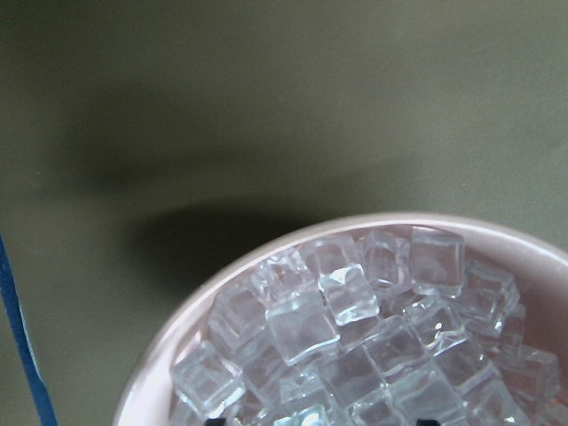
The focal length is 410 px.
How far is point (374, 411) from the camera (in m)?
0.178
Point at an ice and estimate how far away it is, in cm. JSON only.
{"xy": [437, 250], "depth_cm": 17.0}
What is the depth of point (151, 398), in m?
0.164
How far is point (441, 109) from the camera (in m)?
0.218
